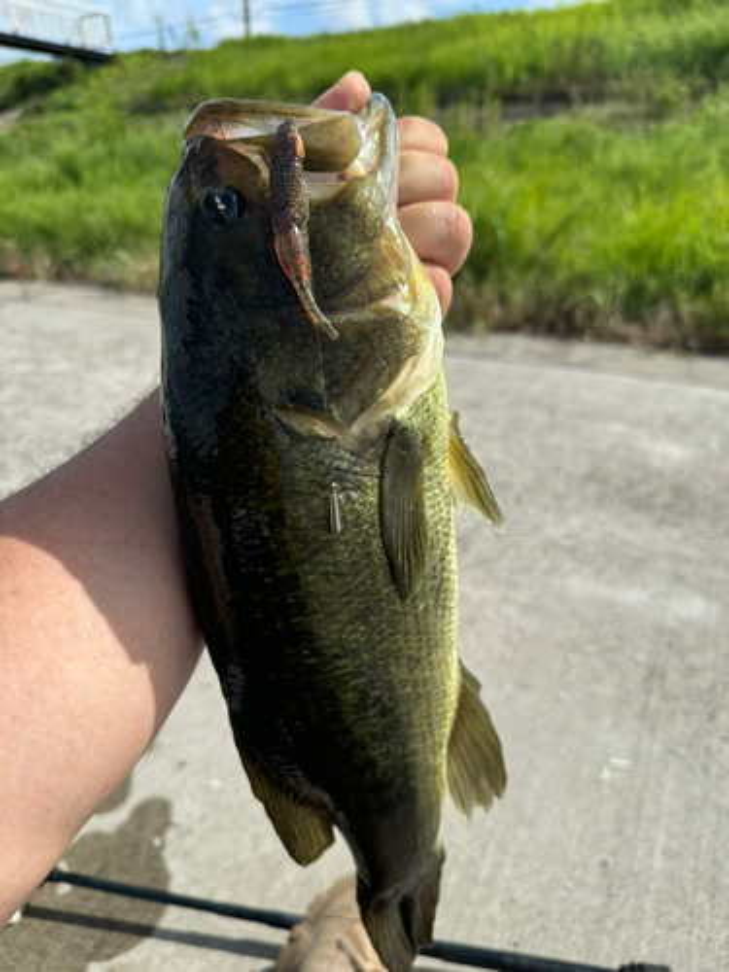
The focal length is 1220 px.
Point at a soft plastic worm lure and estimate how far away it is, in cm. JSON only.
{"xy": [292, 218], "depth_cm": 45.6}
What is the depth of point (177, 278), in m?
0.49
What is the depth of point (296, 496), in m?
0.48
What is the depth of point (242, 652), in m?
0.49
